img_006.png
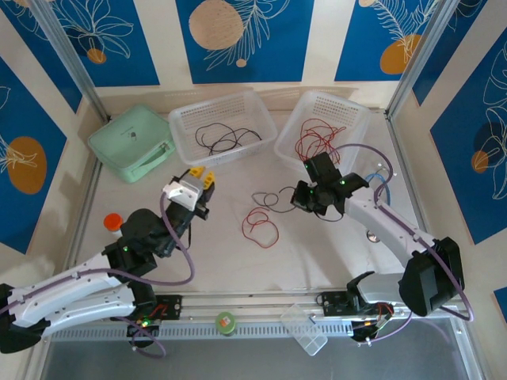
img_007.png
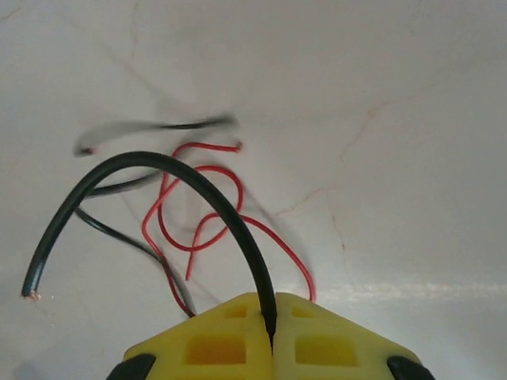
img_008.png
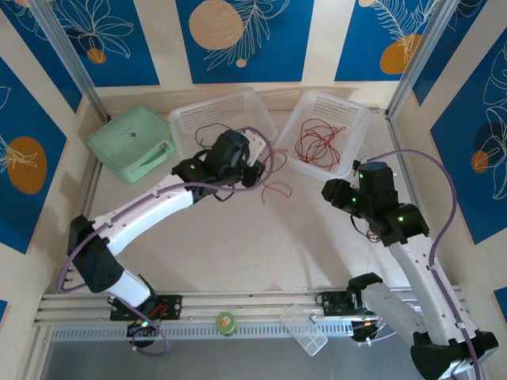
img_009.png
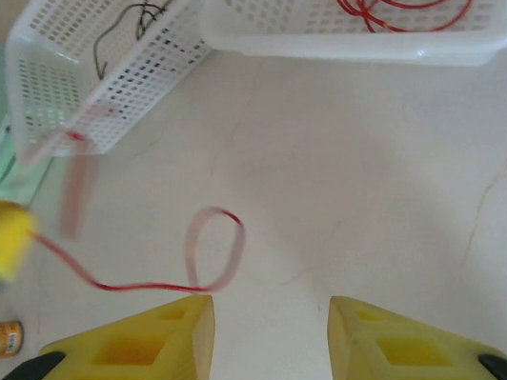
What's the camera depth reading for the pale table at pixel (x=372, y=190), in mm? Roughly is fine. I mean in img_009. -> 321 millimeters
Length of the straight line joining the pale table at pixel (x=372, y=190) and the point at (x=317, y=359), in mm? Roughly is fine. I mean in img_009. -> 154 millimeters
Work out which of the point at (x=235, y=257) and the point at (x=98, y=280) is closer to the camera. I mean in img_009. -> the point at (x=235, y=257)
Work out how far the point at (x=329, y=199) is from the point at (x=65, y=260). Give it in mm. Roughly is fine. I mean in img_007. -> 259 millimeters
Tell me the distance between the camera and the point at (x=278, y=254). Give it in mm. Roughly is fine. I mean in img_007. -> 234 millimeters
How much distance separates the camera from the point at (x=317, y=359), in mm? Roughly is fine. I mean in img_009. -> 324 millimeters
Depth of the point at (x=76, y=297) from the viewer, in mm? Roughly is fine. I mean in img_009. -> 531 millimeters
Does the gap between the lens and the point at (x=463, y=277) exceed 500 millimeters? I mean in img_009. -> nope
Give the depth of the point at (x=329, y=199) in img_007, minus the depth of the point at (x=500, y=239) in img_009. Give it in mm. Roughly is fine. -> -53 millimeters
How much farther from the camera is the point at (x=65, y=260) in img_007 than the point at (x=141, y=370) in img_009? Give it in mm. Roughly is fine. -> 283 millimeters
